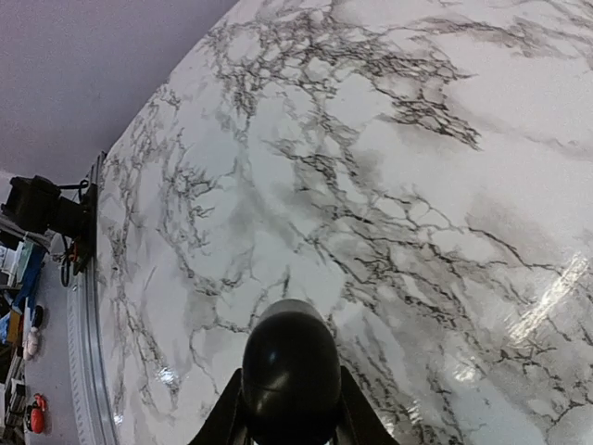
(1) Identify the one closer to the camera: the spot at (195, 217) or the spot at (510, 421).
Solution: spot at (510, 421)
(2) Identify the one closer to the camera: the spot at (321, 184) or the spot at (73, 64).
Solution: spot at (321, 184)
(3) Identify the one closer to the camera: the spot at (207, 173) or the spot at (217, 86).
Solution: spot at (207, 173)
(4) At what distance from the camera does the spot at (195, 326) appear, in inches? Leave out the unit.
Solution: 8.9
